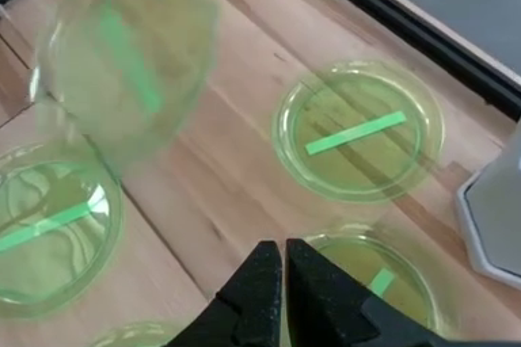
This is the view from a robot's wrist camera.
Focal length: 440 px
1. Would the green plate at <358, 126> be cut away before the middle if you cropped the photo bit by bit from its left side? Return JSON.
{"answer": "no"}
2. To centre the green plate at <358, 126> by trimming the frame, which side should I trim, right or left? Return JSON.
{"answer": "left"}
